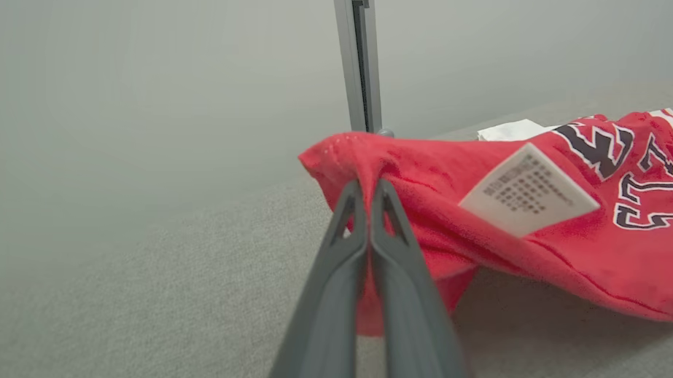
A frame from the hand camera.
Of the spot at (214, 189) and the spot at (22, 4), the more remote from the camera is the spot at (214, 189).
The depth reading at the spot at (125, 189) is sixty-one centimetres.
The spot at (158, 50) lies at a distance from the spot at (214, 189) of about twenty-four centimetres.
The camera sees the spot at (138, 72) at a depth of fifty-two centimetres.
